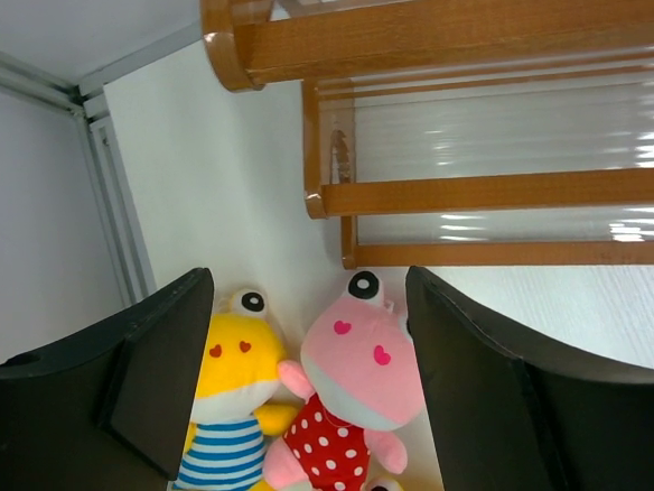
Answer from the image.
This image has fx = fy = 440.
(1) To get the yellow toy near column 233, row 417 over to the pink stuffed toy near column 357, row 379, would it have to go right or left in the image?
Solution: Right
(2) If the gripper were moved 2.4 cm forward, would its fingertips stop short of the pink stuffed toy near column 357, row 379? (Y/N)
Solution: Y
